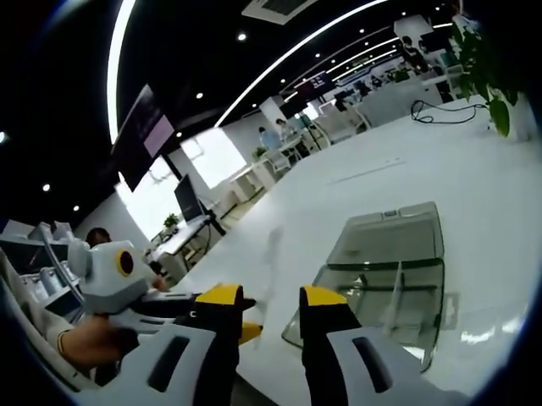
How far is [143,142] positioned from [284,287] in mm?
960

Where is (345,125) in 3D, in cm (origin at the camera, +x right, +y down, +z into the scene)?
(84.2, -93.4, 177.9)

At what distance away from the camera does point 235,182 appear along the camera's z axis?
467.8 cm

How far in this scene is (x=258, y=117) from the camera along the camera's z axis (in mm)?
5778

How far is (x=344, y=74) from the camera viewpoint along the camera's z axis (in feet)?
14.887

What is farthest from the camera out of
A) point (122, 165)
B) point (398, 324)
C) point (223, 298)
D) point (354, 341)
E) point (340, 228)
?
point (122, 165)

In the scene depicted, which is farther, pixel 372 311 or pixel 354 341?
pixel 372 311

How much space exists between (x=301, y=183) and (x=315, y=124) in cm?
164.6

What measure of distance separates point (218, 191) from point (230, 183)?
20.17 inches

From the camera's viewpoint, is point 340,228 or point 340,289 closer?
point 340,289

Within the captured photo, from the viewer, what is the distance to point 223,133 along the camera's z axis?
213.85 inches

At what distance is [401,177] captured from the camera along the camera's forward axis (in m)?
0.344

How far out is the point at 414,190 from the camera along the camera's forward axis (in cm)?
27.9

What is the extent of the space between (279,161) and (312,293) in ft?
12.076

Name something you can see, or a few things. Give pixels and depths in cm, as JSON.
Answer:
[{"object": "box", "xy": [398, 254], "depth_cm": 17.9}]

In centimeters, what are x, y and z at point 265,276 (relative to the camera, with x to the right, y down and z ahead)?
(-1.3, 14.9, 36.7)

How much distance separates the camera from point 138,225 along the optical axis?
11.731ft

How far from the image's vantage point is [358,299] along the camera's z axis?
191 millimetres
